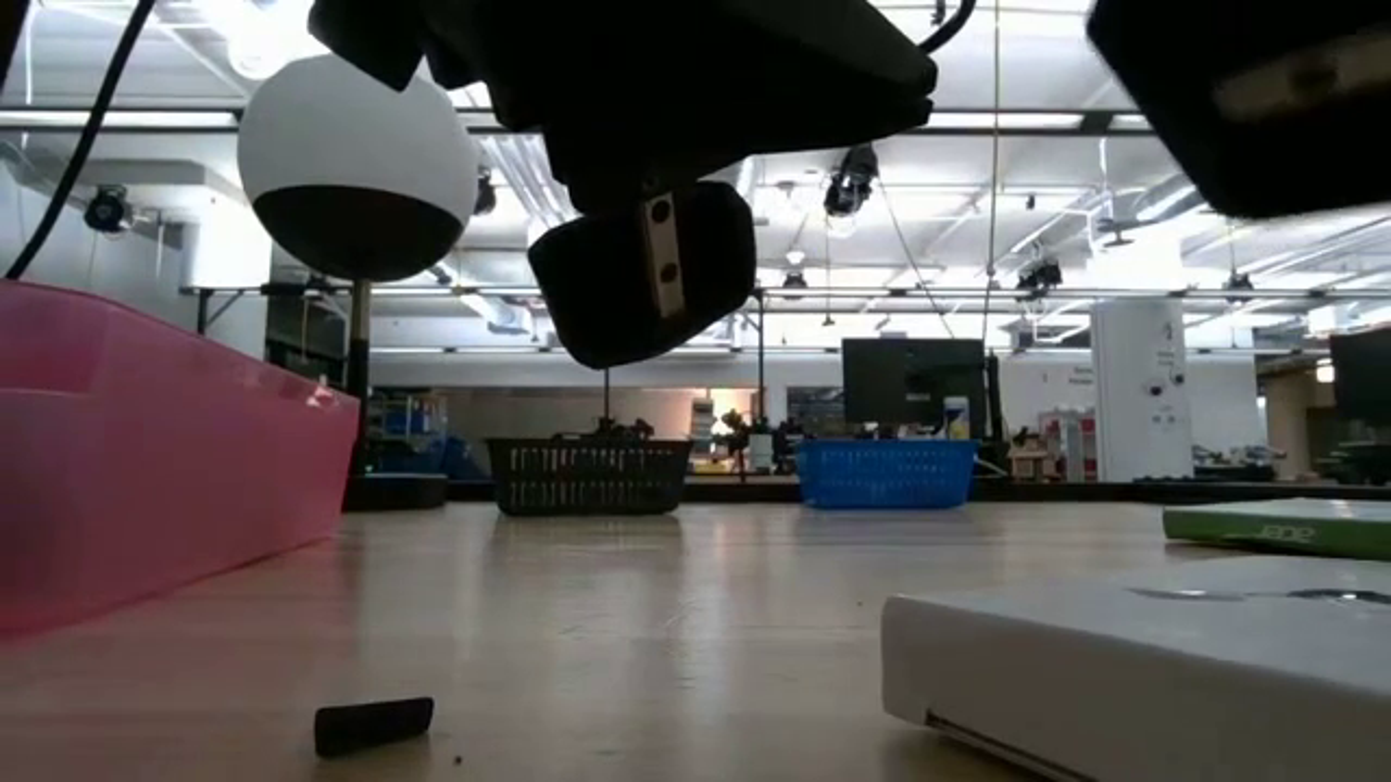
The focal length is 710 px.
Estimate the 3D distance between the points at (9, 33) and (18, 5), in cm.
1.5
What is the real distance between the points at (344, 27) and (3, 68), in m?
0.280
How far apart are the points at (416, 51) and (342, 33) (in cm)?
2.5
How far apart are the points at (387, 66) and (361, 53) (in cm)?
0.9
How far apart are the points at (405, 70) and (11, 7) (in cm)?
28.1
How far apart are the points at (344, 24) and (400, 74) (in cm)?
2.3
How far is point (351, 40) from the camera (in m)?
0.239
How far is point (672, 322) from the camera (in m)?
0.214
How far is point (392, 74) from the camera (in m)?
0.252
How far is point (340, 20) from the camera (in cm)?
23.4
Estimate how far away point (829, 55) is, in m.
0.116
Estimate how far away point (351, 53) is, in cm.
24.1
